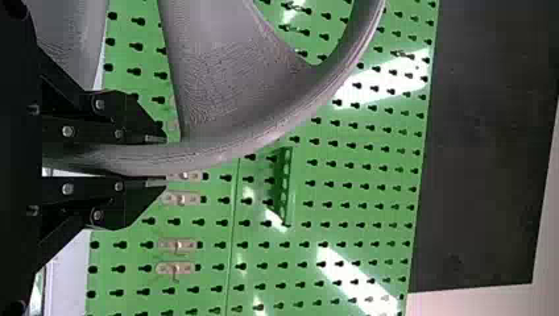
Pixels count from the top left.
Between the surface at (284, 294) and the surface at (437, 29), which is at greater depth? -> The surface at (437, 29)
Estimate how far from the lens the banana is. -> No banana visible
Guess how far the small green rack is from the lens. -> Approx. 60.9 centimetres
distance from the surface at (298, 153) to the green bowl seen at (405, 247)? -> Not in the image
